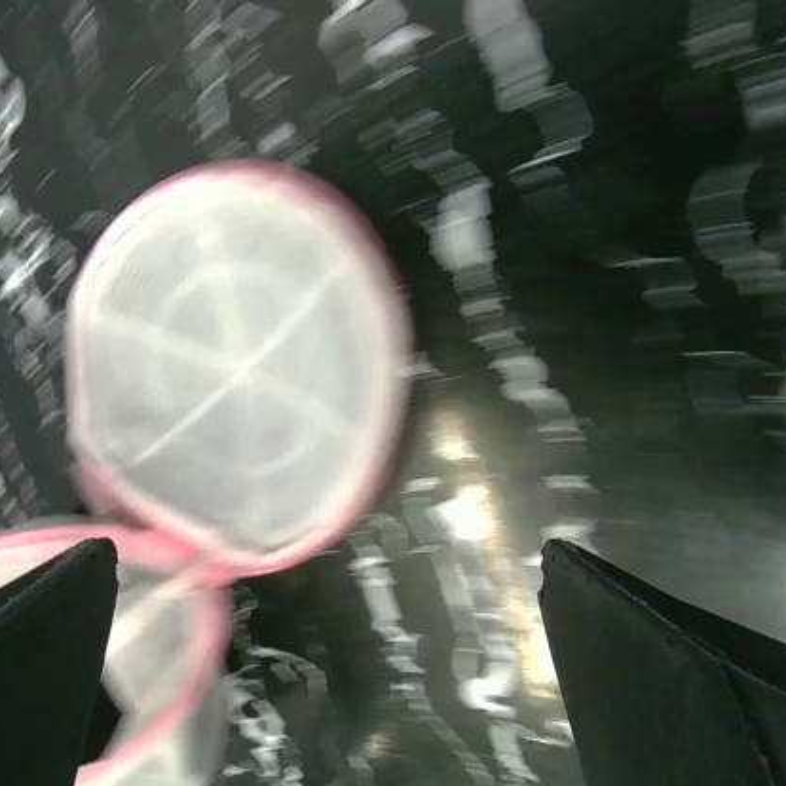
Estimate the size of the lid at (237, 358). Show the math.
Actual size ≈ 16.2 cm
Opposite edges: (237, 162), (237, 572)
Apparent size = 572 − 162 = 410 px
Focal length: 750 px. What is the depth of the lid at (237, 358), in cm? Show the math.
Depth = focal length × actual size / apparent size = 750 × 16.2 / 410 = 29.6 cm
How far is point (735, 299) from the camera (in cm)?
23.2
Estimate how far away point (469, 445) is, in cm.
28.5
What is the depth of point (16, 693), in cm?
10.3
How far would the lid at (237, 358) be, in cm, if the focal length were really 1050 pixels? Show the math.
Depth = focal length × actual size / apparent size = 1050 × 16.2 / 410 = 41.5 cm
